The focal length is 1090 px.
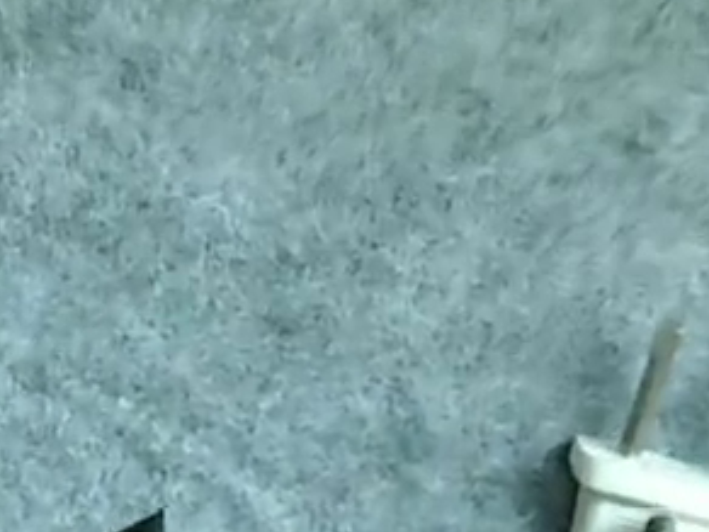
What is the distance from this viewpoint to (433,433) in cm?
11.9

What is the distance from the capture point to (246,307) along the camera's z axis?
11.9cm

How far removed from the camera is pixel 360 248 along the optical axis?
120mm

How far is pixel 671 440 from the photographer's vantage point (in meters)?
0.119

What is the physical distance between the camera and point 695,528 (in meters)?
0.116

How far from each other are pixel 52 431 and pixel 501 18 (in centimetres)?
6.5

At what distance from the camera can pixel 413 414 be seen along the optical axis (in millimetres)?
119

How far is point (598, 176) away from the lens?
0.395 ft

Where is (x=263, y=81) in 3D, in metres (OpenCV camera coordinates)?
(-0.010, -0.020, 0.120)

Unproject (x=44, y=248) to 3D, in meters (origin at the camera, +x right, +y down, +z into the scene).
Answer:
(-0.034, -0.002, 0.119)

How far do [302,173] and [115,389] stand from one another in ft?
0.102

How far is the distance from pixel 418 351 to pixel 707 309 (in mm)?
30

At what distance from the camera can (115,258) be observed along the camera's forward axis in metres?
0.119
